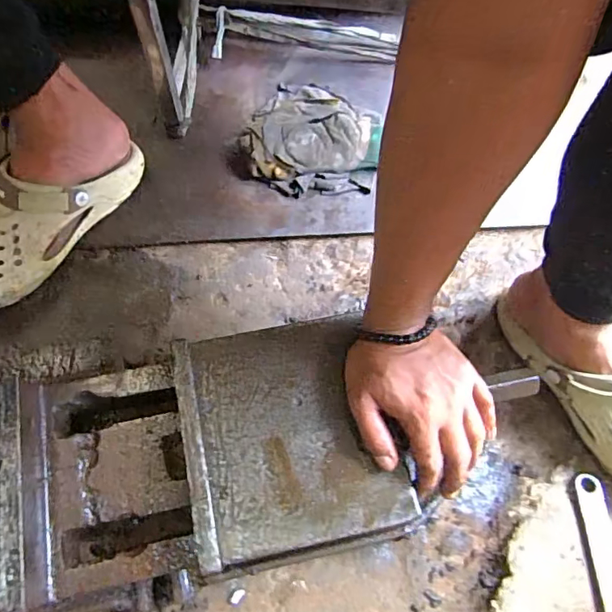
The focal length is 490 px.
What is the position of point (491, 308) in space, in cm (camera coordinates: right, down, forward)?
(21.3, 0.3, 58.3)

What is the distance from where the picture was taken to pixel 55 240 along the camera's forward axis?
0.52m

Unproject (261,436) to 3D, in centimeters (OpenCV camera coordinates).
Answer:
(-3.7, 10.6, 39.4)

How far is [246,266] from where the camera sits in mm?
587

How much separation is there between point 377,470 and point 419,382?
7.8 cm

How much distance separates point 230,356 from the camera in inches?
16.42

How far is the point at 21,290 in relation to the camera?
0.51 meters

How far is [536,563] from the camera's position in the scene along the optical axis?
1.541 feet

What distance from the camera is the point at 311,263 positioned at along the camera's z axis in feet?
1.95

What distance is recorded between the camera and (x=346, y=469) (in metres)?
0.39

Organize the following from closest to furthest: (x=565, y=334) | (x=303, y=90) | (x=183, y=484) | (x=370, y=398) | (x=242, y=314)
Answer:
(x=370, y=398) → (x=183, y=484) → (x=565, y=334) → (x=242, y=314) → (x=303, y=90)

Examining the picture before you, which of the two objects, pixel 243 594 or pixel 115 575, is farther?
pixel 243 594

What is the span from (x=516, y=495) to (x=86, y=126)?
1.920 ft

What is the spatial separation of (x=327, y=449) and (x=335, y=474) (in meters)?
0.02

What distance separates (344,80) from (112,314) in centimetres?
44.5

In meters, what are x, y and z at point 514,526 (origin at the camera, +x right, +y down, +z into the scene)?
(0.202, 0.216, 0.487)

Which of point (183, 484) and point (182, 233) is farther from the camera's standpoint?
point (182, 233)

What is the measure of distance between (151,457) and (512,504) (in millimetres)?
358

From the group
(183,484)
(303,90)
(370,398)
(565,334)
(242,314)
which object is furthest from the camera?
(303,90)

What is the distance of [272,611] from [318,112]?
0.56m

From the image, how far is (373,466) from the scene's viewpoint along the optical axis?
392 millimetres

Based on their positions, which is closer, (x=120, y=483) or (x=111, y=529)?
(x=120, y=483)

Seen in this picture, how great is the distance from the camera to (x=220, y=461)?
38.5cm
